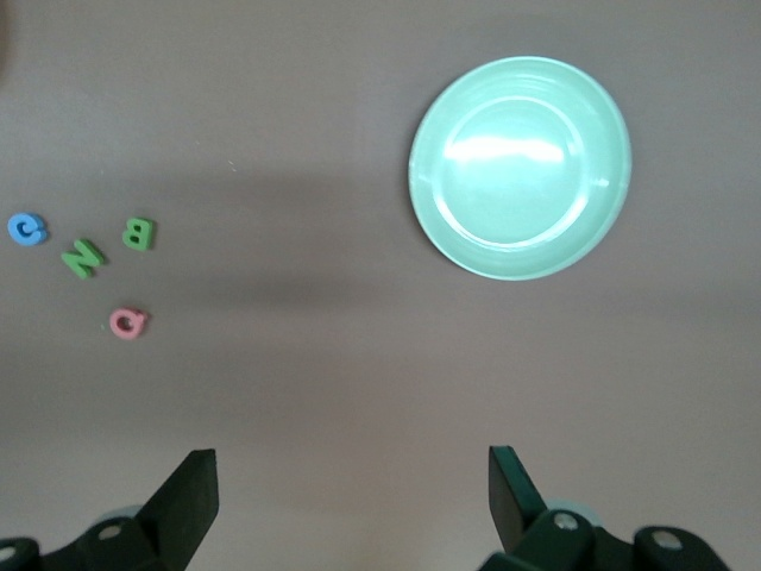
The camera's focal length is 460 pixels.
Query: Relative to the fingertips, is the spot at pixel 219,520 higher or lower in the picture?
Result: In the picture, the spot at pixel 219,520 appears lower than the fingertips.
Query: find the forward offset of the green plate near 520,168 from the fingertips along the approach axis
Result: 28.6 centimeters in the pointing direction.
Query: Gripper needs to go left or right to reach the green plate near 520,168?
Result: Right, no doubt.
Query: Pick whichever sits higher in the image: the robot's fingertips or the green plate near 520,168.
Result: The green plate near 520,168 is higher in the image.
